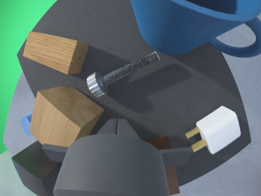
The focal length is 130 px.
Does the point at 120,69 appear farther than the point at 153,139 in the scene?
No

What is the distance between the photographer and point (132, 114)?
0.161m

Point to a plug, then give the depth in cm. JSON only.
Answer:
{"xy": [216, 130], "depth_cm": 11.1}

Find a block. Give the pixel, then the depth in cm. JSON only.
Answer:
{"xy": [56, 52], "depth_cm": 13.0}

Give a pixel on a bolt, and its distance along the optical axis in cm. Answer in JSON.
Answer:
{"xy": [100, 83], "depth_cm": 13.8}

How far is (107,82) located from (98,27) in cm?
7.7

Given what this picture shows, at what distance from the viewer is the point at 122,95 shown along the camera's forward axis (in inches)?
6.22

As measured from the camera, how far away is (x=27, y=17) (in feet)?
3.659

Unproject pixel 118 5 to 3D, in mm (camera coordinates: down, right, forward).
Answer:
(-122, -15, 135)

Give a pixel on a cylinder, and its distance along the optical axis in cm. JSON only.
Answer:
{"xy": [26, 123], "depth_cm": 17.1}

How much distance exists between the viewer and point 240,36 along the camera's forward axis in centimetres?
11.6

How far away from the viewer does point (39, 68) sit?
0.562ft

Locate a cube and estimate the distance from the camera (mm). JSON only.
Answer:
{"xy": [62, 115], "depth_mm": 106}

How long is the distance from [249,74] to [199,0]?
12.3 cm

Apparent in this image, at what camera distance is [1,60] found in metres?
1.339

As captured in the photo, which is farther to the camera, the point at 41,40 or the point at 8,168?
the point at 8,168

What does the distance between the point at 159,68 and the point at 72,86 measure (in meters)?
0.120

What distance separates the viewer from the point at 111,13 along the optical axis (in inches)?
5.47

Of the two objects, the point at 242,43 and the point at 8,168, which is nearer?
the point at 242,43

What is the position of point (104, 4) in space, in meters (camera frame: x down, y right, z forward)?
(-0.127, -0.035, 0.137)

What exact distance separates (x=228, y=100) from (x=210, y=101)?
0.030 m

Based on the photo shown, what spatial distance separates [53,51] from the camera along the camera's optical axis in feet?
0.427

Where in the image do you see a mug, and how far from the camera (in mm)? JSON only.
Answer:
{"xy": [196, 21], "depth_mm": 42}
